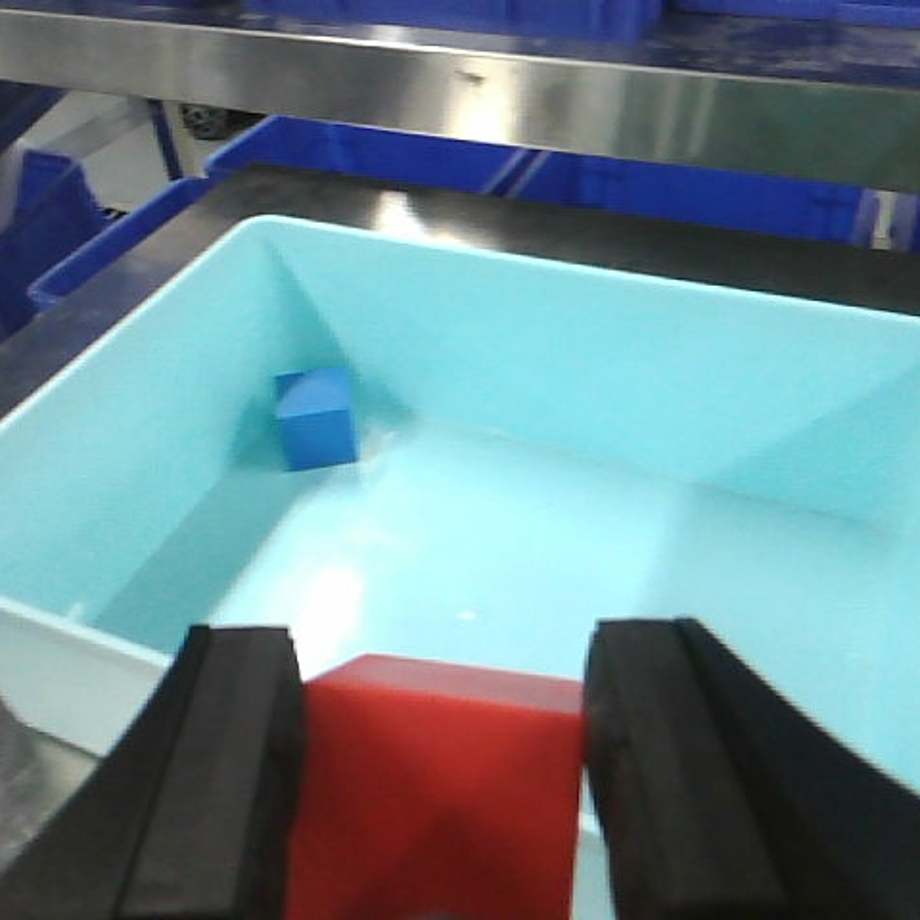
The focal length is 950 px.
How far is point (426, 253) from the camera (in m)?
0.431
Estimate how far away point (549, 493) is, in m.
0.444
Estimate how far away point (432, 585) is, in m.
0.406
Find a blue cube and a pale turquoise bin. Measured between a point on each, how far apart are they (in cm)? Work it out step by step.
Blue cube: at (313, 397), depth ≈ 44.9 cm
Pale turquoise bin: at (595, 445), depth ≈ 45.6 cm
Difference in the image plane ≈ 13.6 cm
Depth difference = 45.6 − 44.9 = 0.7 cm
Total distance = √(difference in the image plane² + depth difference²) = √(13.6² + 0.7²) = 13.6 cm
